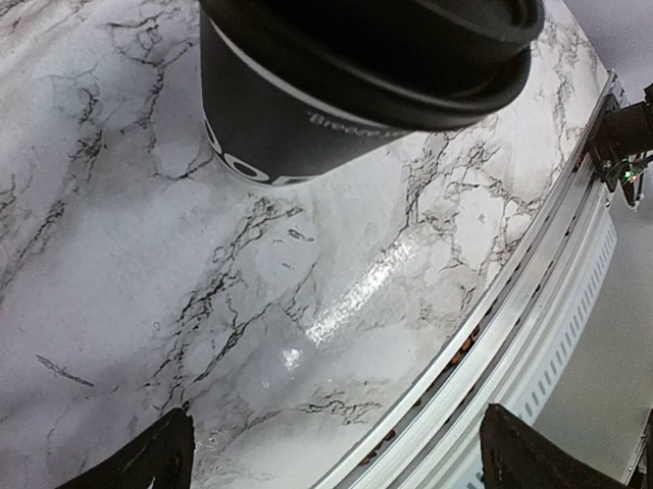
So how far away from us is the point at (550, 413) in this picture? (in inches) Answer in a sentence.
That's 8.9 inches.
From where the camera sits, does the point at (593, 396) lie nearer than the point at (560, 50)? Answer yes or no.
Yes.
How much further from the lens than the point at (389, 424) is the point at (506, 208)? (in inches) Tell me briefly.
Approximately 1.9 inches.
Can you tell if the point at (151, 65) is more than 8 inches away from the camera? Answer yes or no.
No.
What's the distance to the point at (84, 430) from the camera position? (in inches) Answer in a sentence.
That's 4.3 inches.
How distant is the point at (560, 50) from the point at (151, 65)? (in inches) Tell me briefly.
Just about 16.8 inches.
Compute the norm of the vector from the point at (506, 208) to the point at (84, 430). (in inches) Tell me briefly.
About 10.8 inches apart.
